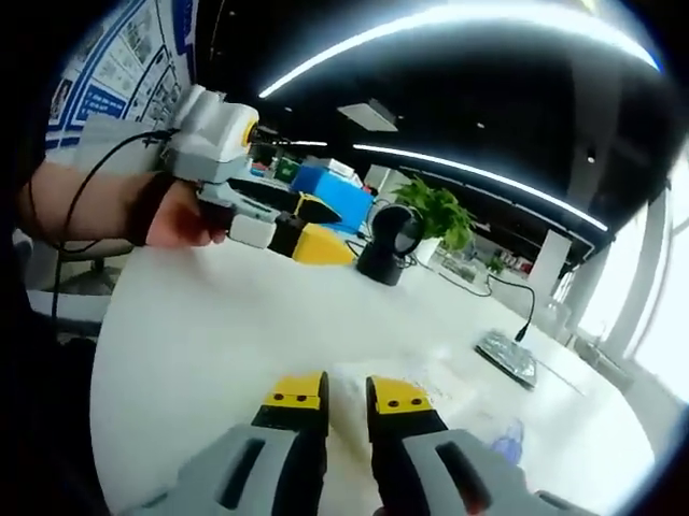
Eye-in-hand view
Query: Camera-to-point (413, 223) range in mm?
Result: 374 millimetres.
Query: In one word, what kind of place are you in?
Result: Office
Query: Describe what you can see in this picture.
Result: Past my yellow-tipped gripper jaws is a white table with a black round-headed device, a potted plant and a silvery box with a cable on it, while a person's hand holds another gripper on the left.
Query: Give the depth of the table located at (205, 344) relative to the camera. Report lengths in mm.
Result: 109 millimetres.
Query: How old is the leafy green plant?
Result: I can't tell the plant's age from a photo.
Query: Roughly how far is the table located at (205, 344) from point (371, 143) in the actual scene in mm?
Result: 5605 millimetres.
